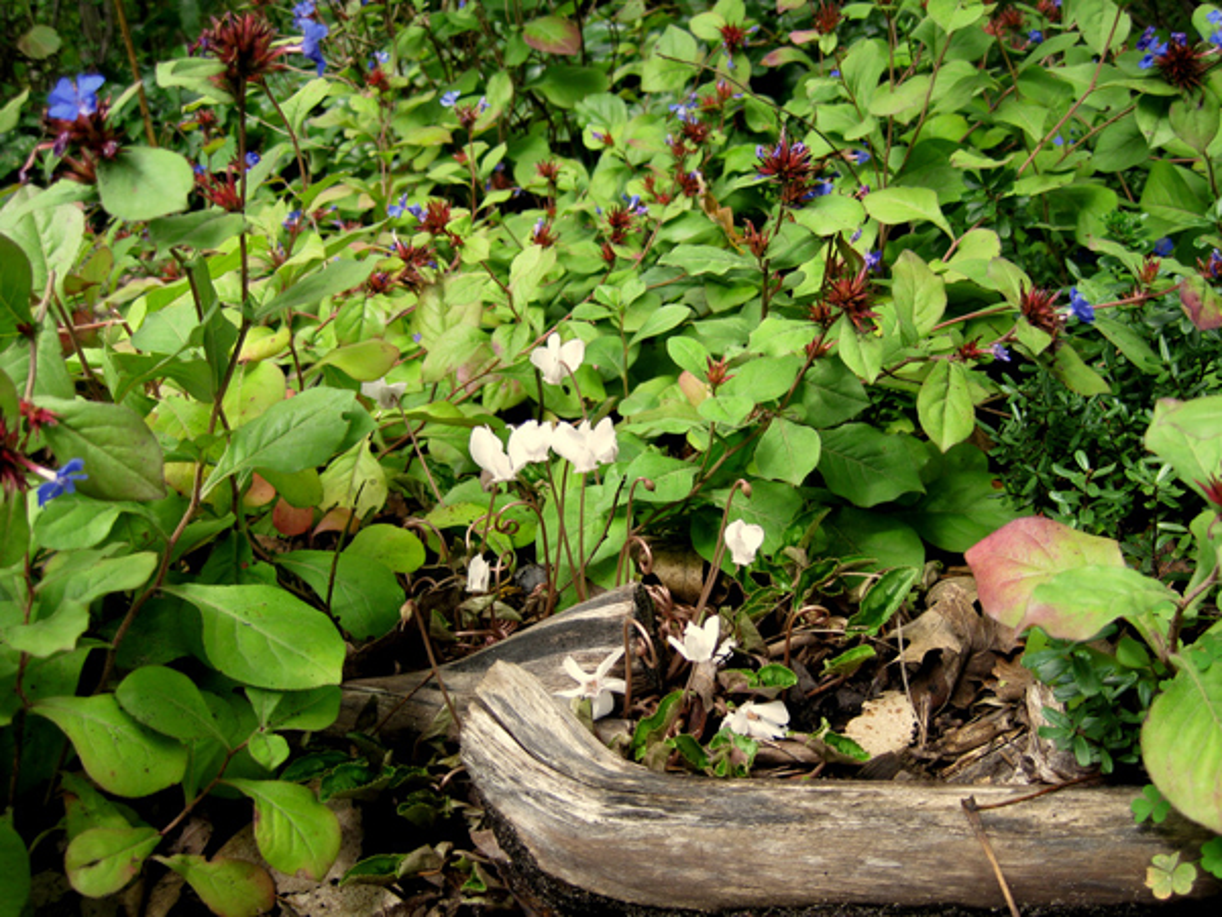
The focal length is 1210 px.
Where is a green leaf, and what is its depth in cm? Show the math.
Pixel: (265, 636)
Edges: (165, 591), (341, 671)
Size in the image = sqrt((341 - 165)**2 + (671 - 591)**2) = 193 px
Physical size ~ 5.9 cm
Depth = focal length * physical size / size in the image = 1210 * 5.9 / 193 = 37.0 cm
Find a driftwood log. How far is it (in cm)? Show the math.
Pixel: (520, 651)
Edges: (332, 728), (650, 610)
Size in the image = sqrt((650 - 332)**2 + (728 - 610)**2) = 339 px
Physical size ~ 12.0 cm
Depth = focal length * physical size / size in the image = 1210 * 12.0 / 339 = 42.8 cm
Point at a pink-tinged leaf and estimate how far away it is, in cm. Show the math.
Pixel: (1031, 563)
Edges: (976, 583), (1108, 538)
Size in the image = sqrt((1108 - 976)**2 + (583 - 538)**2) = 139 px
Physical size ~ 4.1 cm
Depth = focal length * physical size / size in the image = 1210 * 4.1 / 139 = 35.7 cm
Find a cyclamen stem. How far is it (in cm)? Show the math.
Pixel: (719, 547)
Edges: (697, 624), (740, 477)
Size in the image = sqrt((740 - 697)**2 + (624 - 477)**2) = 153 px
Physical size ~ 5.4 cm
Depth = focal length * physical size / size in the image = 1210 * 5.4 / 153 = 42.7 cm
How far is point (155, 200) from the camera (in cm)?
30.8
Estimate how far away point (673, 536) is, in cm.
49.3
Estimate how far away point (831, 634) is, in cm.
45.2
